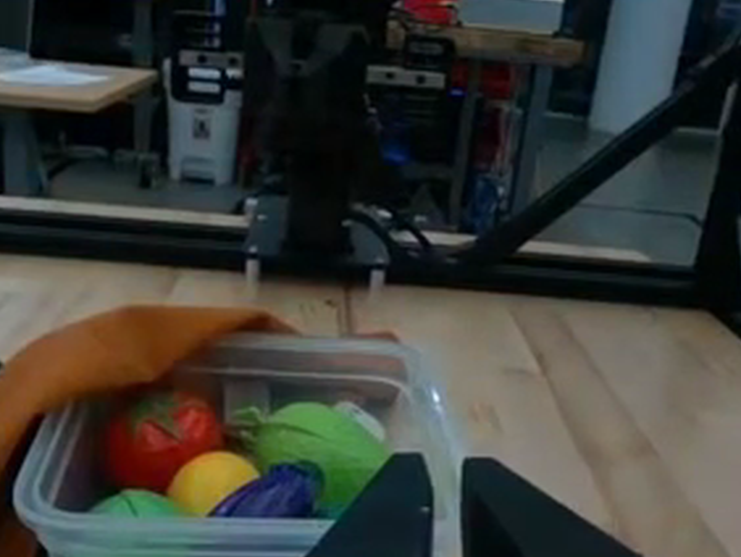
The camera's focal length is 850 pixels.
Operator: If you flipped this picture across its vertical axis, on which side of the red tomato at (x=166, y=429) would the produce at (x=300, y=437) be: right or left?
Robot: left
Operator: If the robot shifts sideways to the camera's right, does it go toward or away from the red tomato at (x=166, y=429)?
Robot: away from
